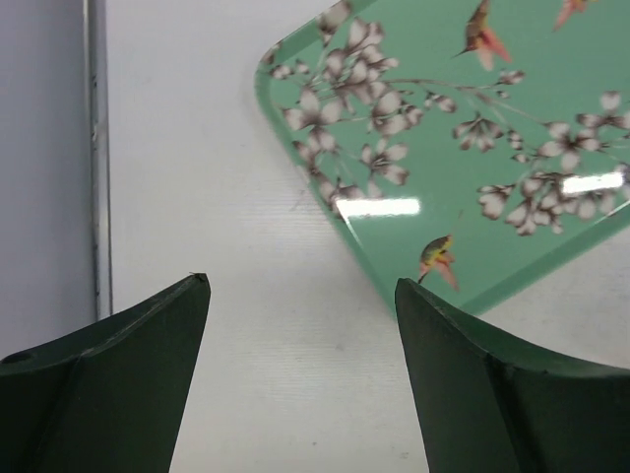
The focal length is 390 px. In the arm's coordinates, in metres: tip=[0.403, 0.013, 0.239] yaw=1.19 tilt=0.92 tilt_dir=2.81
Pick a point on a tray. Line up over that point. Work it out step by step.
Tray: at (454, 130)
Where the gripper would land: (324, 267)
Offset right in the picture: about 0.119 m
Offset up in the picture: about 0.128 m
Picture right, in the arm's axes = (cos(yaw), sin(yaw)) = (cos(1.19), sin(1.19)) = (0.372, 0.928)
Picture up, in the arm's axes = (-sin(yaw), cos(yaw)) = (-0.928, 0.372)
Move = offset right * picture right + offset up * picture up = 0.119 * (0.372, 0.928) + 0.128 * (-0.928, 0.372) = (-0.075, 0.158) m
New position = tip + move = (0.403, 0.013) + (-0.075, 0.158) = (0.328, 0.171) m
Length of the move = sqrt((-0.075)^2 + 0.158^2) = 0.175 m
Lined up before moving (within 0.02 m)? 0.175 >= 0.02, so no
